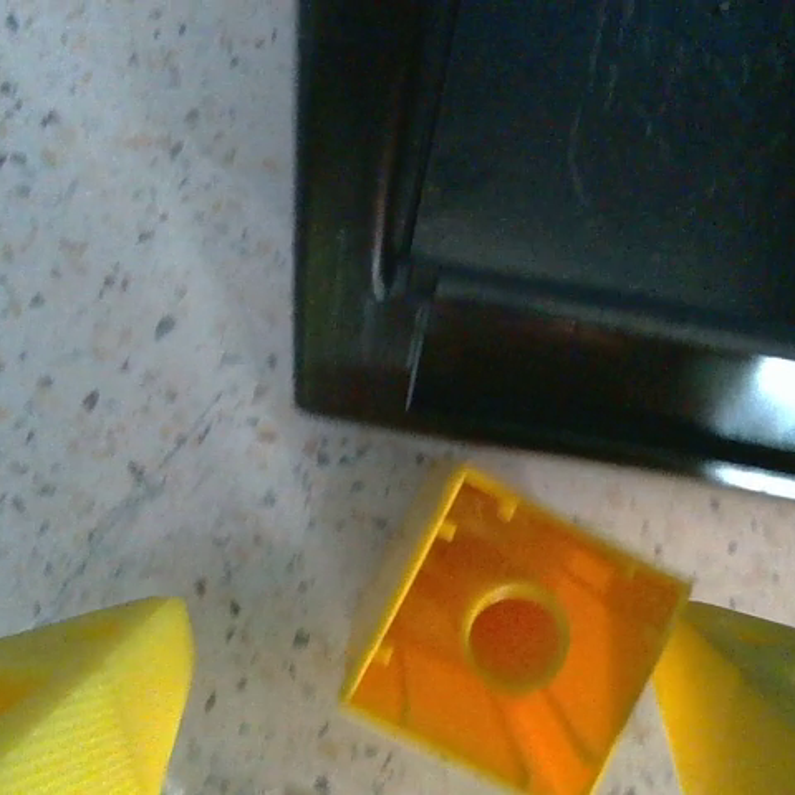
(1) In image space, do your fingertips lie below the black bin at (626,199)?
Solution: Yes
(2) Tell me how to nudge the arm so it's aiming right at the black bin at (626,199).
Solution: 3.8 cm right and 5.1 cm up
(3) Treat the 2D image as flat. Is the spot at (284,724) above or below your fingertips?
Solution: Below
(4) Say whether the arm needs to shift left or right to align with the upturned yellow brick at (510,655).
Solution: Right
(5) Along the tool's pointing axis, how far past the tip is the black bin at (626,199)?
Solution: 5.6 cm
